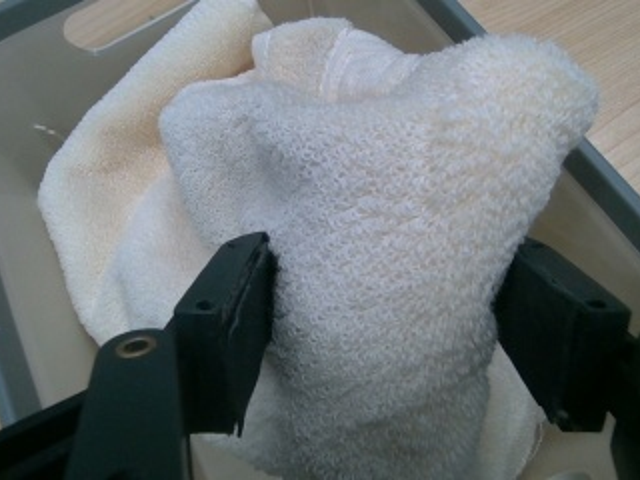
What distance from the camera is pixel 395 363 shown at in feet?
0.28

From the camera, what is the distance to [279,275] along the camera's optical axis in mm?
97

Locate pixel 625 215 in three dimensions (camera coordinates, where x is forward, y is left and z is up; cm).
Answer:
(12.7, -9.2, 0.8)

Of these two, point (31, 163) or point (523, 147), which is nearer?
point (523, 147)

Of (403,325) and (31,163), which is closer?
(403,325)

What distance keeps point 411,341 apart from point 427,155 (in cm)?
3.7

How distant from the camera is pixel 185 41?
204 millimetres

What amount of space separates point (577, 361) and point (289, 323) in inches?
2.13

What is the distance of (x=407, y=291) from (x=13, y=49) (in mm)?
211

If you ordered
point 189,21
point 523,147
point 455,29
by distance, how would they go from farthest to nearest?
point 189,21, point 455,29, point 523,147

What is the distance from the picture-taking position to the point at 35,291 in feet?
0.55

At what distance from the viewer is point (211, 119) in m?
0.13

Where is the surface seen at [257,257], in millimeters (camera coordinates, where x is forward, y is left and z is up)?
(93, 13, -4)

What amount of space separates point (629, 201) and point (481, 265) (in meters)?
0.07

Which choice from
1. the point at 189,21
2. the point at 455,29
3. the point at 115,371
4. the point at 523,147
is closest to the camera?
the point at 115,371

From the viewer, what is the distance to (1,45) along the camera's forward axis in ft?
0.63

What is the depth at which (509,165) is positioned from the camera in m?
0.08

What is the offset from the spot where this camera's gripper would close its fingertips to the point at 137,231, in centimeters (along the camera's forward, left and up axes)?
(7.4, 9.2, 1.0)

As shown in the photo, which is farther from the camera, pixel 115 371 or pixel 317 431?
pixel 317 431

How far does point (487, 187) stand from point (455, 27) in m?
0.10

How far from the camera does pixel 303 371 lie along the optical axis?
9.2 cm

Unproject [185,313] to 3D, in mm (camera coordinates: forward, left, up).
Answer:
(71, 22, -12)

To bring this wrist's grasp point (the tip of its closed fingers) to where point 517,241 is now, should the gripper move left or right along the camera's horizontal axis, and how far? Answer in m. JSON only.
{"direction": "right", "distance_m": 0.027}

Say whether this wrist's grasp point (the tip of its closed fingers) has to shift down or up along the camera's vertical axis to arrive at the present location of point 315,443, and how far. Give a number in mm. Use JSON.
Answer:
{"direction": "down", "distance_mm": 37}

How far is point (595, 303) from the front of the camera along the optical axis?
7.0cm

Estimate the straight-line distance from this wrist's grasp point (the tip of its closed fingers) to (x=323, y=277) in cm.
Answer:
2.6
